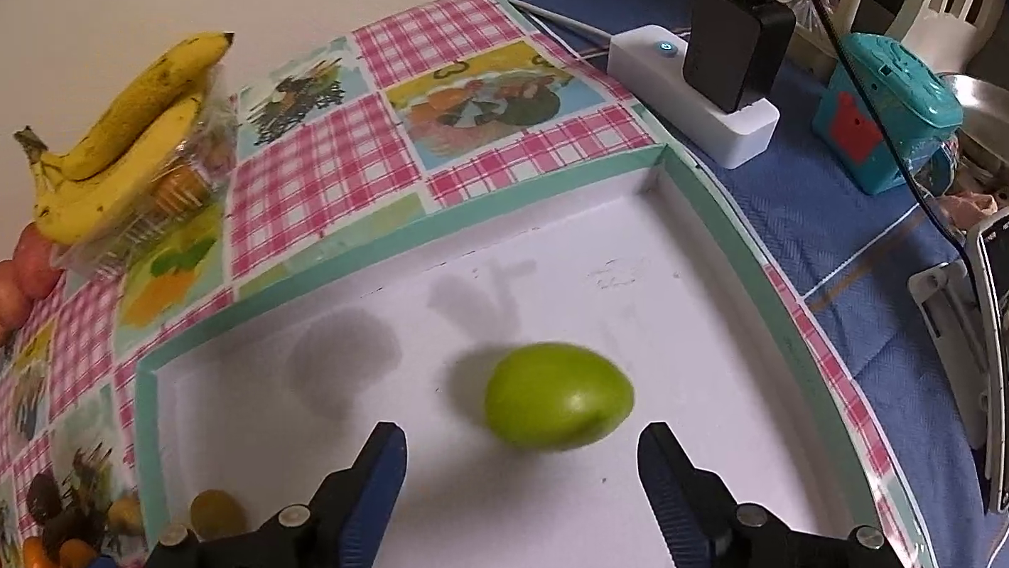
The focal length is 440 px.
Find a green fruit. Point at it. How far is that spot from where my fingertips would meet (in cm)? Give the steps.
Where the fingertips would meet: pixel (522, 437), depth: about 12.9 cm
Green fruit: pixel (558, 406), depth: about 13.6 cm
Ahead = object depth - fingertip depth = 13.6 - 12.9 = 0.7 cm
Right of the fingertips: about 1.2 cm
Down from the fingertips: about -0.8 cm
Total distance = sqrt(ahead^2 + right^2 + down^2) = sqrt(0.7^2 + 1.2^2 + (-0.8)^2) = 1.6 cm
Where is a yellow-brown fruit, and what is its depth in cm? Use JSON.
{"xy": [217, 512], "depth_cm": 14.0}
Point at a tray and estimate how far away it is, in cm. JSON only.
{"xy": [408, 242], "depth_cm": 18.3}
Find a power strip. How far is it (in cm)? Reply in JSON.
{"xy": [695, 104], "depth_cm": 20.9}
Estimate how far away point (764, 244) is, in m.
0.194
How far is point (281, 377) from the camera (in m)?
0.183
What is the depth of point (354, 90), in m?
0.281
